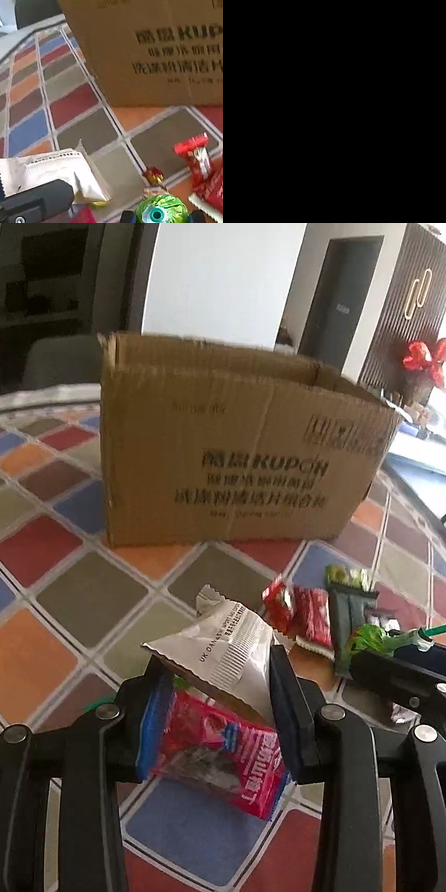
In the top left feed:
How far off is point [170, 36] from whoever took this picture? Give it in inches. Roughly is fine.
The depth is 8 in.
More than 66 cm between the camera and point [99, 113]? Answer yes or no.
No
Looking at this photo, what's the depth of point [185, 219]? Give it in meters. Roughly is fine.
About 0.11 m.
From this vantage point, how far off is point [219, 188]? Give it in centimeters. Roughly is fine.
16 cm from the camera.
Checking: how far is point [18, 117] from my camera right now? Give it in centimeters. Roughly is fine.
Somewhere near 40 cm.
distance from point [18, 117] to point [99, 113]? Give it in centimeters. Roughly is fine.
It's about 16 cm.
